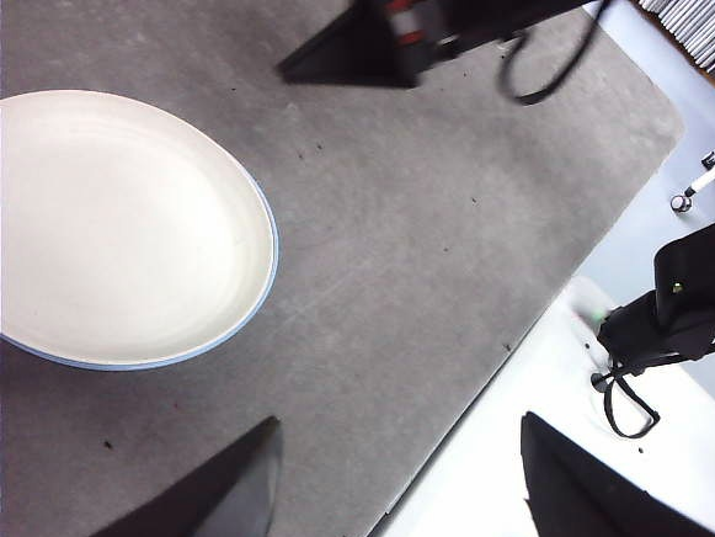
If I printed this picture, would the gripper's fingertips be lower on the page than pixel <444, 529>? No.
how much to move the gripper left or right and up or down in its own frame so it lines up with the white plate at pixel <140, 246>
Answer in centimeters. Left by 16.4 centimeters; down by 2.3 centimeters.
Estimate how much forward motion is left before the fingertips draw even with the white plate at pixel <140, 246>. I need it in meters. 0.233 meters.
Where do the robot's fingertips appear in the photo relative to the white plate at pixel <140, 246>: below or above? Below.
